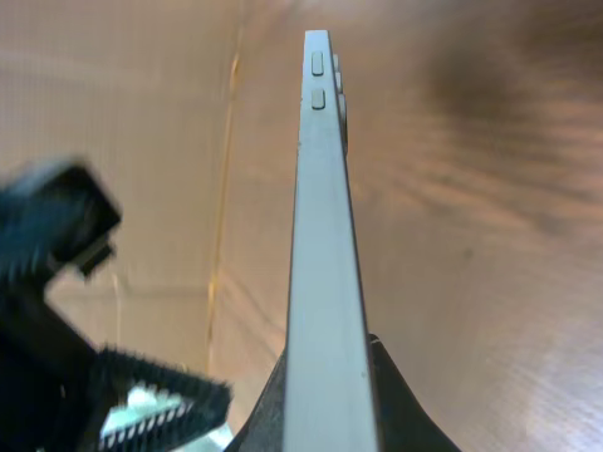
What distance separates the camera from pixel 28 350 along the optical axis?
16.8cm

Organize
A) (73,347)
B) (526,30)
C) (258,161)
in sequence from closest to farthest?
(73,347), (526,30), (258,161)

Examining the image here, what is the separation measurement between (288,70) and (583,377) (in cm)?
48.4

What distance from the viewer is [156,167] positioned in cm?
77.2

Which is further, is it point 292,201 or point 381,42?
point 292,201

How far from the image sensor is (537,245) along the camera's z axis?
0.214 metres

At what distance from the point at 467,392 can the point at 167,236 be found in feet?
2.192

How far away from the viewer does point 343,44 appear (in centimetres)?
41.7

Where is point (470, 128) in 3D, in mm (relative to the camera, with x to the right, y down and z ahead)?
(111, -64, 260)

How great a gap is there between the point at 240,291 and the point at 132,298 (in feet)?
0.829

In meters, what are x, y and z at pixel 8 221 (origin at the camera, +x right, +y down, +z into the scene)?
(-0.079, -0.001, 0.113)

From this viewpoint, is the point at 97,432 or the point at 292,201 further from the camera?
the point at 292,201

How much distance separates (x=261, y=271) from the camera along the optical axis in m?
0.604

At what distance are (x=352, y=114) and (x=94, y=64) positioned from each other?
530 millimetres

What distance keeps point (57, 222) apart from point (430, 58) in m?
0.278

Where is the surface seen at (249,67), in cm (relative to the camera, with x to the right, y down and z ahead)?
(-9.0, -27.8, 71.5)

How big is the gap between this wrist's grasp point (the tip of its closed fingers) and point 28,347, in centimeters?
13.6

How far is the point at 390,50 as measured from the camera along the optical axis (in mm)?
344

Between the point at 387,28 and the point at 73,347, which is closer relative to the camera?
the point at 73,347

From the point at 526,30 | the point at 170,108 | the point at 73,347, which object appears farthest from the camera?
the point at 170,108

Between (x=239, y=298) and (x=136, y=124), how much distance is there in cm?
36.2

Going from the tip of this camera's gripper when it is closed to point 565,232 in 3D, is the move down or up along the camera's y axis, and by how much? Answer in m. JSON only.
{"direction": "up", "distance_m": 0.031}

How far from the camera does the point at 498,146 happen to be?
24.0 centimetres

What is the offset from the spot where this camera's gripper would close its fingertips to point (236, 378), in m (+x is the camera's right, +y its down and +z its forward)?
(-0.113, 0.223, 0.599)

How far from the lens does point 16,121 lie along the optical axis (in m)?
0.678

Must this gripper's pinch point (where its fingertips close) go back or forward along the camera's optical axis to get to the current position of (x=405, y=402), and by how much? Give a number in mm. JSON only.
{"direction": "back", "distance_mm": 27}

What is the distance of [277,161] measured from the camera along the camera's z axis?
0.572m
